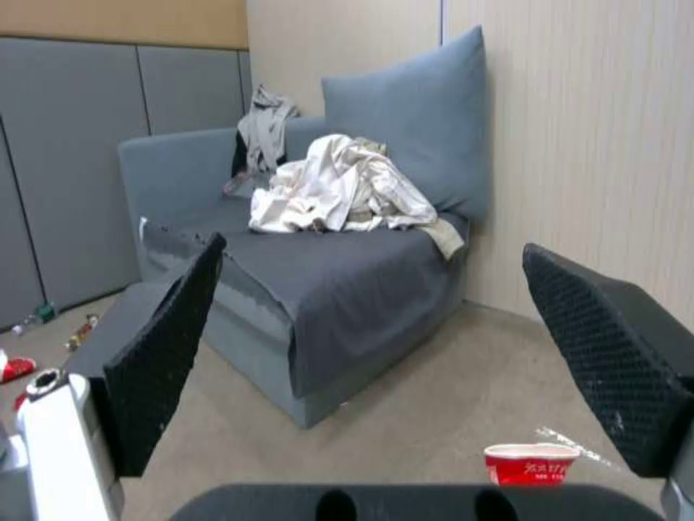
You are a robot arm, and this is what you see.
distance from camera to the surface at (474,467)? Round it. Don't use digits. seventy centimetres
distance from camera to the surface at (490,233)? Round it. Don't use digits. one hundred eighteen centimetres
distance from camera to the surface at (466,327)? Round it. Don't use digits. one hundred fifteen centimetres
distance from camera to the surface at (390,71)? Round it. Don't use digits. one hundred nineteen centimetres
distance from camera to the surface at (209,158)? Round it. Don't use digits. one hundred seventy-five centimetres
